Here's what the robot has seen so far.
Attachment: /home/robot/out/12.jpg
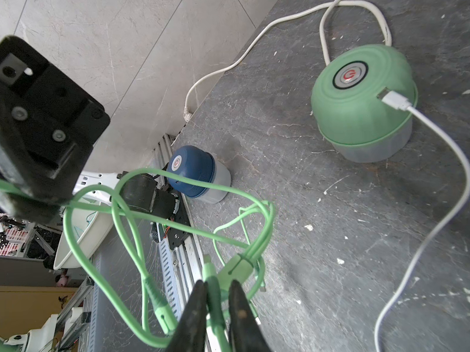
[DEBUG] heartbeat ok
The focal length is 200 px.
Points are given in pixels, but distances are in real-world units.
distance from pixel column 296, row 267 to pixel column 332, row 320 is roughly 6.3 centimeters
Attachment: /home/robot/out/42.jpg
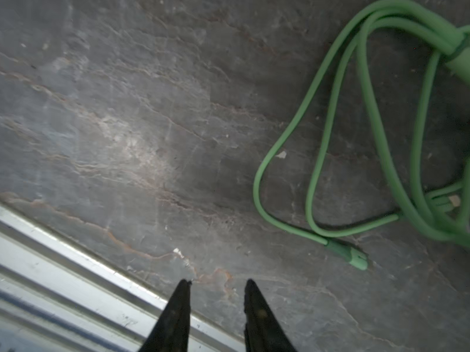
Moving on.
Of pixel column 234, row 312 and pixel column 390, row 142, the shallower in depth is pixel column 390, row 142.
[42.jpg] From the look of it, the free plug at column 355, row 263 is 14.4 centimeters from the camera.
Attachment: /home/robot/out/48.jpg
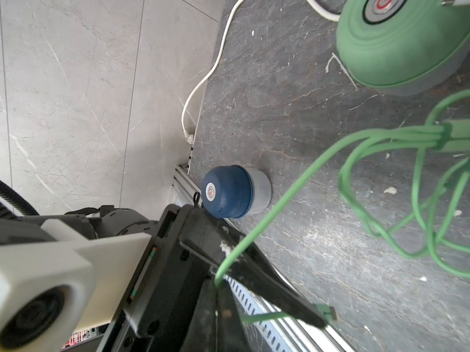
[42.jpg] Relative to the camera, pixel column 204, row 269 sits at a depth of 14.0 centimeters.
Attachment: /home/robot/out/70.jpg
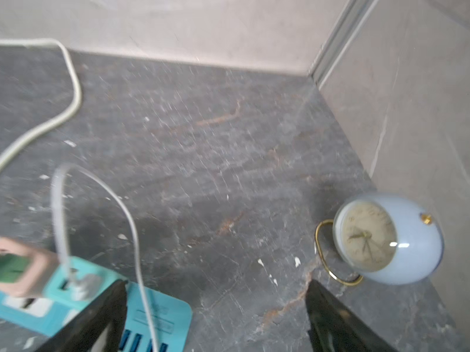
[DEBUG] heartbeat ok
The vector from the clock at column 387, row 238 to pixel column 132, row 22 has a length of 50.5 centimeters.
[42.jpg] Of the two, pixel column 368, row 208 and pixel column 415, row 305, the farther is pixel column 415, row 305.
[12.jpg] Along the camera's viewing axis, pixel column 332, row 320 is 23.4 centimeters out.
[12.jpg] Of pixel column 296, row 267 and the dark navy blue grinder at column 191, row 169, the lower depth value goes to pixel column 296, row 267.
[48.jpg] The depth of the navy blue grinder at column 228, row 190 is 31.8 centimeters.
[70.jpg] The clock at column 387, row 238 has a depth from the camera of 21.1 centimeters.
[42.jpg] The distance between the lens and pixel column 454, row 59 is 10.9 centimeters.
